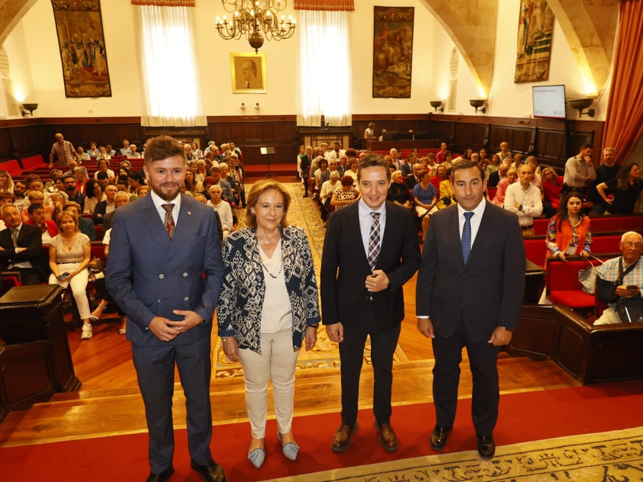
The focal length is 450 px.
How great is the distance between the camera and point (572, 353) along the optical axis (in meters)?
3.28

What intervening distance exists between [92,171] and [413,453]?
36.2ft

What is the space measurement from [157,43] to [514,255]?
16808 millimetres

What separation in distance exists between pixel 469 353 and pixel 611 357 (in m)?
1.42

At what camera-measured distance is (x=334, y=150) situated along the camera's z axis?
12990mm

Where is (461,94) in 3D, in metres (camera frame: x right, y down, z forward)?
(4.77, -5.01, 15.19)

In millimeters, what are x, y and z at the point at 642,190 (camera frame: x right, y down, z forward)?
(5512, -862, 7617)

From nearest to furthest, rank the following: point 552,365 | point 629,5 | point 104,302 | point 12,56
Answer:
point 552,365
point 104,302
point 629,5
point 12,56

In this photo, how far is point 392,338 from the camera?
2404 millimetres

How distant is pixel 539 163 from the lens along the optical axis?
11.0 meters

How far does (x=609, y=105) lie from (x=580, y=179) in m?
1.83

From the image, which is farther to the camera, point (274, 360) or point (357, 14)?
point (357, 14)

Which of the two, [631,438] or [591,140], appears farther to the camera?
[591,140]

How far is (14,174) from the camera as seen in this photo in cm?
1245

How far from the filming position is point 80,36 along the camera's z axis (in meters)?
15.4

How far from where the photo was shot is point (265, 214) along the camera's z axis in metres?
2.17

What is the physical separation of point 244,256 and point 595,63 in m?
9.24

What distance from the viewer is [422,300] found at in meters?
2.40

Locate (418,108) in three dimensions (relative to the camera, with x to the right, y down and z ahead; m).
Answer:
(3.83, -5.23, 17.62)

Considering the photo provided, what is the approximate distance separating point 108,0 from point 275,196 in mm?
16974

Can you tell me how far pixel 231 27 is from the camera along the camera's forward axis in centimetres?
1152

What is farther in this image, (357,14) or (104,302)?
(357,14)

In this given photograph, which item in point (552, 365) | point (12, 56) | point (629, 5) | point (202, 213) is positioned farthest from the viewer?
point (12, 56)
